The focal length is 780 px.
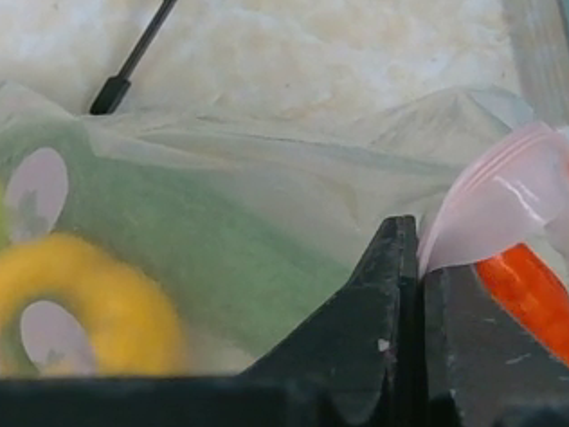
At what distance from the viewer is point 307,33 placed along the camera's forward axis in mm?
407

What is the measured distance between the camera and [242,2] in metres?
0.405

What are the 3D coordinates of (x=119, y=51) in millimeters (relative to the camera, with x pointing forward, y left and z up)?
(391, 78, 79)

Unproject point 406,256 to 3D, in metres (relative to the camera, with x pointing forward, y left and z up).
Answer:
(0.123, -0.020, -0.007)

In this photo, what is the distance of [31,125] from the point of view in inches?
14.55

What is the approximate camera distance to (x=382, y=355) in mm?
86

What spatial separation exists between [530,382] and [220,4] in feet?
1.157

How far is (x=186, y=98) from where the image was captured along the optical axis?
1.281 ft

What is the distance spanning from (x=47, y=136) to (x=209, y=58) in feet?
0.278

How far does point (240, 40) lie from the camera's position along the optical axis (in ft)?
1.314

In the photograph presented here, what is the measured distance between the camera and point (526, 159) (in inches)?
5.60

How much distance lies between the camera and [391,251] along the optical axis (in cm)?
12.6

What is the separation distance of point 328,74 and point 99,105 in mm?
113

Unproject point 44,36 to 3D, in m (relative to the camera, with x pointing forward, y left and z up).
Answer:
(0.387, 0.112, 0.084)

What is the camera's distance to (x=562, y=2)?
435 millimetres
